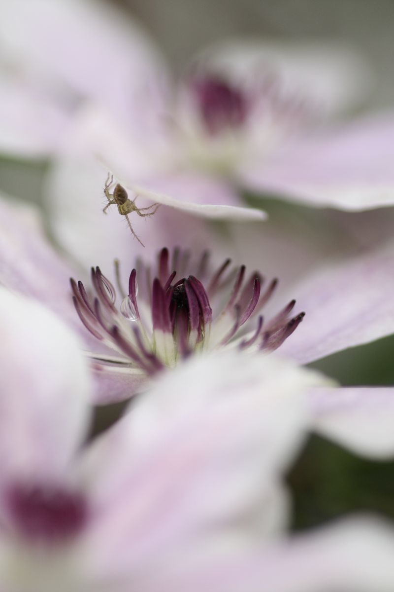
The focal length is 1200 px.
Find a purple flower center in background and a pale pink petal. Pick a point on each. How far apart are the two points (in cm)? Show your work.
Purple flower center in background: pixel (46, 512), depth ≈ 20.0 cm
Pale pink petal: pixel (196, 461), depth ≈ 19.6 cm
Offset across the image ≈ 2.6 cm
Depth offset = 20.0 - 19.6 = 0.4 cm
Distance = √(offset across the image² + depth offset²) = √(2.6² + 0.4²) = 2.6 cm
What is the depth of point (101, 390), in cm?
24.4
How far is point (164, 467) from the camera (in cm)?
19.7
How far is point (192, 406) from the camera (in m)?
0.20
